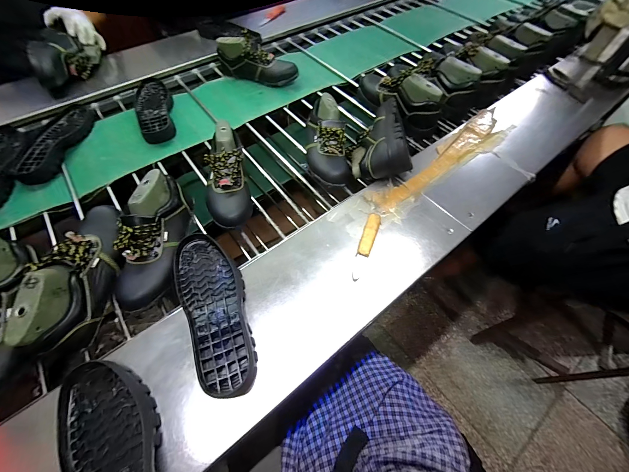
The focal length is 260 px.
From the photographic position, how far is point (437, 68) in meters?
0.790

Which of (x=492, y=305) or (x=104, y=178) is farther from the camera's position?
(x=492, y=305)

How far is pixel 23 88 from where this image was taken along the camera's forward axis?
41.48 inches

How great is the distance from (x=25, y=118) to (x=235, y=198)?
76.3 cm

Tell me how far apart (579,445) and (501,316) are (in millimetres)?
486

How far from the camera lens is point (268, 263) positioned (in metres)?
0.533

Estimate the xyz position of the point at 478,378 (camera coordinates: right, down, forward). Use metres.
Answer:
(0.672, 0.582, 1.081)

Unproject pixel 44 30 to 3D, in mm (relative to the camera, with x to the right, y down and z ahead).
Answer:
(-906, -691, 887)

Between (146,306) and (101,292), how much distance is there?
8.9cm

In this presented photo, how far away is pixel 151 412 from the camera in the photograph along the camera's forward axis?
0.392m

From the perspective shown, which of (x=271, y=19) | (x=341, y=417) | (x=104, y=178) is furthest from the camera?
(x=271, y=19)

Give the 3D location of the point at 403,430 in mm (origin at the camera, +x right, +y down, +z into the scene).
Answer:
(164, 358, 486)

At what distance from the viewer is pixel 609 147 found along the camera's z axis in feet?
2.547

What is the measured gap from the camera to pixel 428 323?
1.175 m

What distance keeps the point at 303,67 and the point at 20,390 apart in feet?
3.721

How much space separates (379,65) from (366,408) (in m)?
1.125

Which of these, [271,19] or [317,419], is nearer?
[317,419]

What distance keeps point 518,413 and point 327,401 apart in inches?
37.74

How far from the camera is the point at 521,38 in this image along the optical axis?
919 millimetres

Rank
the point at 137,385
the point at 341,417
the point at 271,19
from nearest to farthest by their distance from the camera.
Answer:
1. the point at 137,385
2. the point at 341,417
3. the point at 271,19

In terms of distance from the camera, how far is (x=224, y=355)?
0.427 metres

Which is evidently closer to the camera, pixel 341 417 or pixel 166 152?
pixel 341 417

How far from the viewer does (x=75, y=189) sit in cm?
67.0
